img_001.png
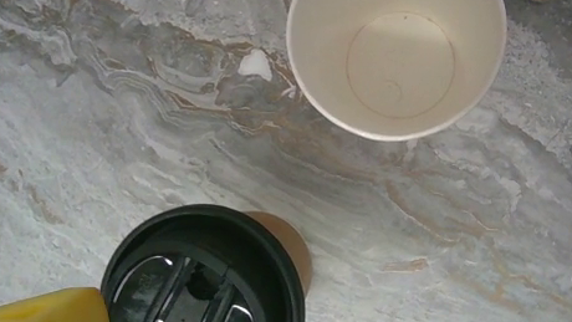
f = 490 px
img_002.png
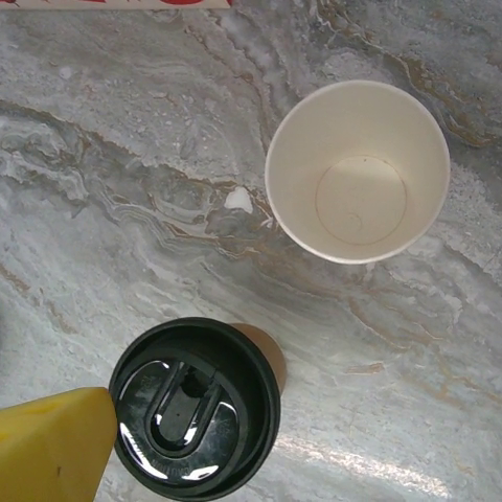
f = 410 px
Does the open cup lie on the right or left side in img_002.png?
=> right
